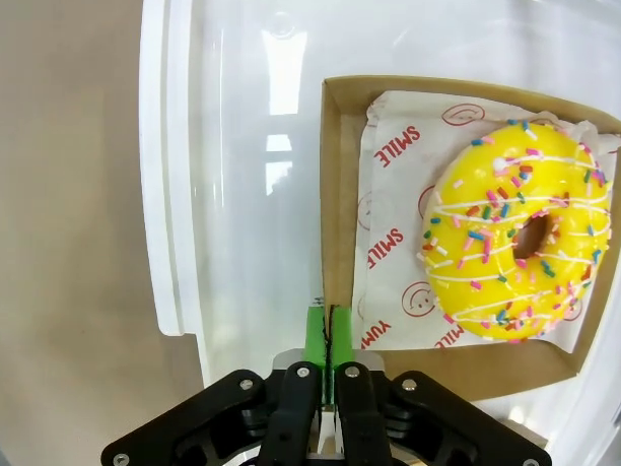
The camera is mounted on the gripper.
lens-to-open cardboard box at x=334, y=171 distance (cm)	14.2
nearer the camera, pixel x=230, y=459 or pixel x=398, y=201	pixel x=230, y=459
d(the open cardboard box at x=334, y=171, pixel x=398, y=201) (cm)	3.1
pixel x=44, y=112 camera distance (cm)	14.3
est. distance pixel x=603, y=329 to pixel x=234, y=55 (cm)	25.4
pixel x=256, y=363 z distance from camera (cm)	17.2
